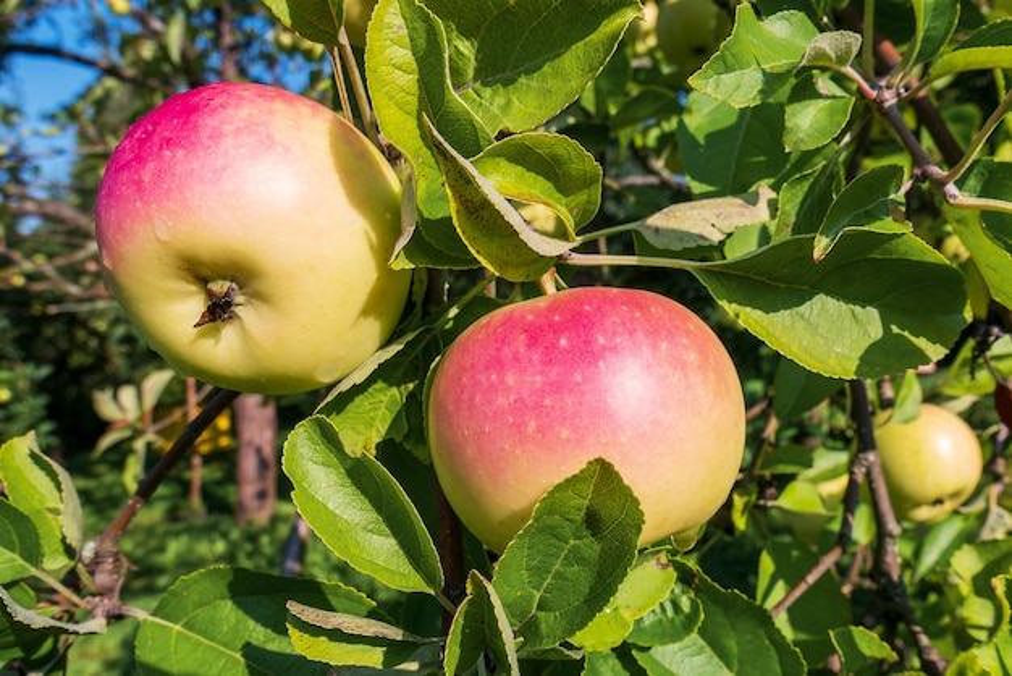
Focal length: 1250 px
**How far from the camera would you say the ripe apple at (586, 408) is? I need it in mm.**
That's 292 millimetres.

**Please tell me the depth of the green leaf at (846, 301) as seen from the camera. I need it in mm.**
The camera is 325 millimetres from the green leaf at (846, 301).

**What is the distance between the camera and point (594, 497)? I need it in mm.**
About 278 millimetres.

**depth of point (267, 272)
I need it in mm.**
Approximately 311 millimetres.

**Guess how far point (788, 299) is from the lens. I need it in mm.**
Close to 324 millimetres.

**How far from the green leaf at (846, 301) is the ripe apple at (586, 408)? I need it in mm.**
About 82 millimetres, straight-line.

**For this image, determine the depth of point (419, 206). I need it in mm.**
It's roughly 307 millimetres from the lens.

